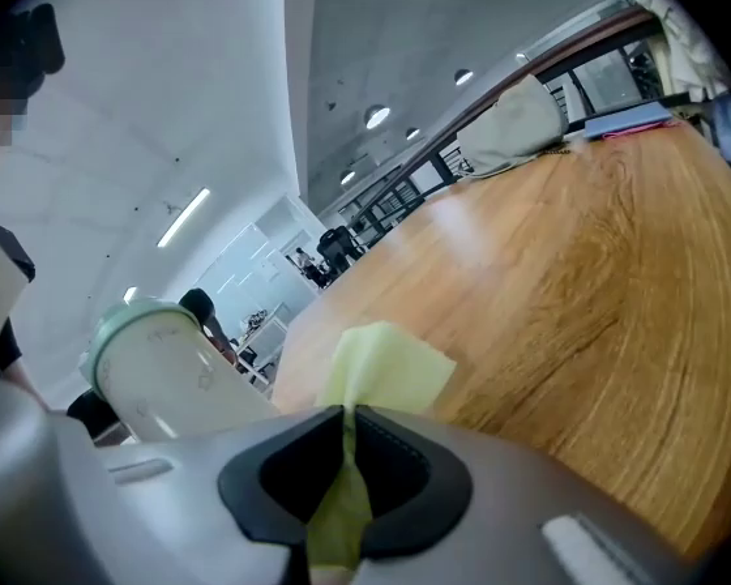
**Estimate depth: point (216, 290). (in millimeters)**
Approximately 3390mm.

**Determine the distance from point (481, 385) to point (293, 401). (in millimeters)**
Approximately 261mm.

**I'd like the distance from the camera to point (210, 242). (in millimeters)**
Approximately 3188mm.

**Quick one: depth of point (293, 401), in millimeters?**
Approximately 263mm.

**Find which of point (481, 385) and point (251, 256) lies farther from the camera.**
Point (251, 256).

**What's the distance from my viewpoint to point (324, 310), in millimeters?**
Approximately 589mm.

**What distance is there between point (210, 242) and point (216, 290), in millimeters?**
Approximately 979mm.

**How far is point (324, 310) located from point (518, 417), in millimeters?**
Approximately 549mm.

